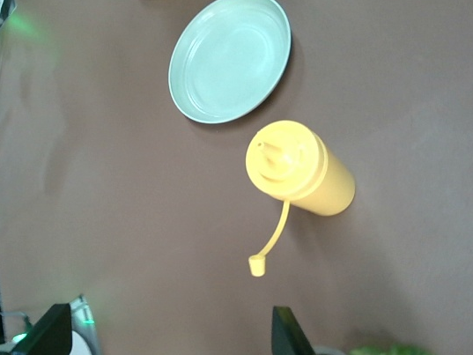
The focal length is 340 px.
Q: Guess how far the mint green plate is from the lens.
A: Approximately 0.508 m.
Q: In the real world, how wide is the mint green plate?
A: It's about 0.199 m across.
